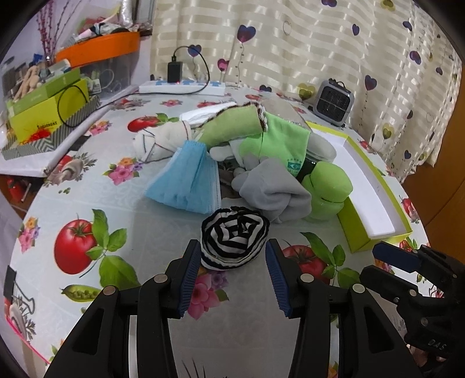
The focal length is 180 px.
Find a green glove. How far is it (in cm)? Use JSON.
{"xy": [234, 122], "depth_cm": 20.6}
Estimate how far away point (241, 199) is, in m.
0.211
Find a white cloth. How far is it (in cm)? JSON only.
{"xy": [157, 143], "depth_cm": 20.4}
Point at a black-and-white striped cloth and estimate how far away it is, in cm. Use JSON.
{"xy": [234, 234], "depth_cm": 15.7}
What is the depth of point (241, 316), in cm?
12.7
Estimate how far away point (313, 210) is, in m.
0.188
